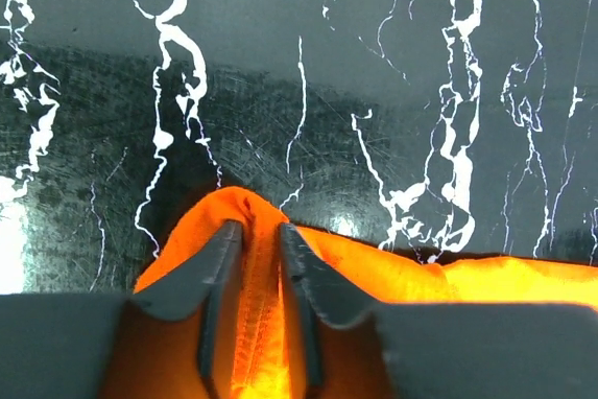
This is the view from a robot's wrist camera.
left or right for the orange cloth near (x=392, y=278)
Right

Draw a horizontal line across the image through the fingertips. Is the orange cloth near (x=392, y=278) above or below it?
Below

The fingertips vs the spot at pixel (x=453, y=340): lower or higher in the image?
Higher

